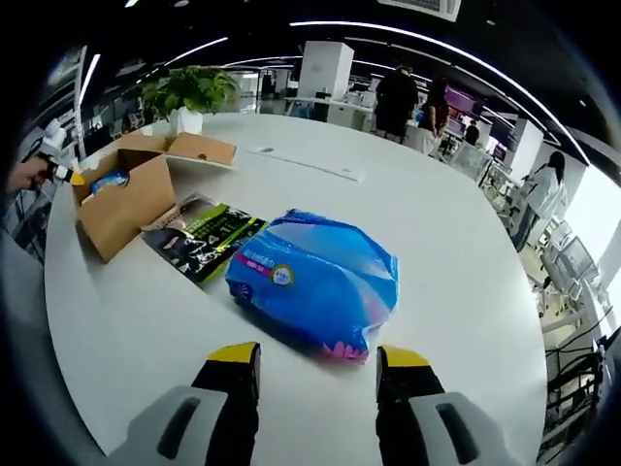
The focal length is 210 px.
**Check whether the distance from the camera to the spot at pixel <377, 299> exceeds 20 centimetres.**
nope

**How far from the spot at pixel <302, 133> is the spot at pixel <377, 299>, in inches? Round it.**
28 inches

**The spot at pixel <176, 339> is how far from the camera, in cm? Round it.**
14 centimetres

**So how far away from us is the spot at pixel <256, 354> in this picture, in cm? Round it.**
9 centimetres

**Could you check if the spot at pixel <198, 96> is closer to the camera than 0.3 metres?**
nope

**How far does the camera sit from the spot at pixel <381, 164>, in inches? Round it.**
20 inches

